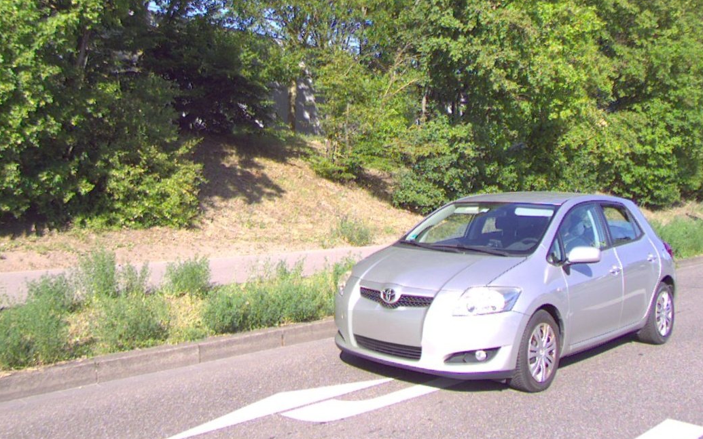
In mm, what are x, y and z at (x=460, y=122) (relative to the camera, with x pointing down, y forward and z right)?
(-2418, 17893, 2745)

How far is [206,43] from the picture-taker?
15.0 metres

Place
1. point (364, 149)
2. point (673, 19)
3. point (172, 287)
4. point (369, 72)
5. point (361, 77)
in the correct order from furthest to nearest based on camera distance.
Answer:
point (673, 19) > point (369, 72) > point (361, 77) > point (364, 149) > point (172, 287)

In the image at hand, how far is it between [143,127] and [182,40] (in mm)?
5374

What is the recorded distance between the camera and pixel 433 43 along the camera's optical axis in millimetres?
16484

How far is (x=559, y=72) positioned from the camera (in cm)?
1876

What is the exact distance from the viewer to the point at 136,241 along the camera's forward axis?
10.6 meters

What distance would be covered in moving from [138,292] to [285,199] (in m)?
7.86

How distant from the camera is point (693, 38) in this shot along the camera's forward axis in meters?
26.5

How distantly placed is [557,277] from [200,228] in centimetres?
776

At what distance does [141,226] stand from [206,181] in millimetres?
3233

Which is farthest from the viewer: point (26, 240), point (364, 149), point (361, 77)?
point (361, 77)

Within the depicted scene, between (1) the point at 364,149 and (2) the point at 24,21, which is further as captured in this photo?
(1) the point at 364,149

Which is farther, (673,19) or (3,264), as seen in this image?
(673,19)

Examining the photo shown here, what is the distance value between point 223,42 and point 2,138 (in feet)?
22.5

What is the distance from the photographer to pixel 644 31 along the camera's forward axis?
2819 cm

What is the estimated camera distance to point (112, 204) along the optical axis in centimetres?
1112

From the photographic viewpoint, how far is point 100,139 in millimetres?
11974

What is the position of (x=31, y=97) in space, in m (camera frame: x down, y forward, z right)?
(-1.64, 8.85, -4.47)

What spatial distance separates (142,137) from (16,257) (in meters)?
3.24

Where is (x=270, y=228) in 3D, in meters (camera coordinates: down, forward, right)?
(0.17, 13.28, -1.62)

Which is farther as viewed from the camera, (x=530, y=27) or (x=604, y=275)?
(x=530, y=27)

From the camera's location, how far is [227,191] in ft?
46.8
